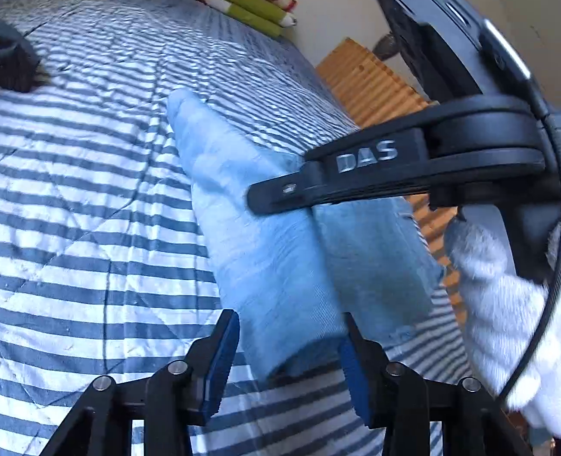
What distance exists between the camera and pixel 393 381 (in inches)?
2.82

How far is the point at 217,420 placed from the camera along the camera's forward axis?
151 mm

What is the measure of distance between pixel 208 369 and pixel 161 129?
0.963 feet

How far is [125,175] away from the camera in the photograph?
0.715ft

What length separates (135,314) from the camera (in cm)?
16.2

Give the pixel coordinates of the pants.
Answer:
[277, 263]

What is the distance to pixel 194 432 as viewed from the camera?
13.5cm

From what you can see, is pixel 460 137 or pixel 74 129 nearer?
pixel 460 137

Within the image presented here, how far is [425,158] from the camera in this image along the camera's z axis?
0.07 meters

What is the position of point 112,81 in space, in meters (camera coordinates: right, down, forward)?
(-0.234, -0.208, 0.271)

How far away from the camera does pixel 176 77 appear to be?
0.37 meters

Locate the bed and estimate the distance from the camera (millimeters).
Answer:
(70, 233), 156 millimeters

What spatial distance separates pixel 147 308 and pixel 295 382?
144mm

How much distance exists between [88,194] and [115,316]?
0.11 metres

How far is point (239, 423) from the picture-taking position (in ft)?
0.52

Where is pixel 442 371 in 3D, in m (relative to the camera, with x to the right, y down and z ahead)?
(0.307, 0.266, 0.375)

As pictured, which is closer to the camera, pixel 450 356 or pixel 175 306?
pixel 175 306

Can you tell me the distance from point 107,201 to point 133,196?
0.087 feet

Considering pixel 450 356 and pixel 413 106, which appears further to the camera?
pixel 413 106
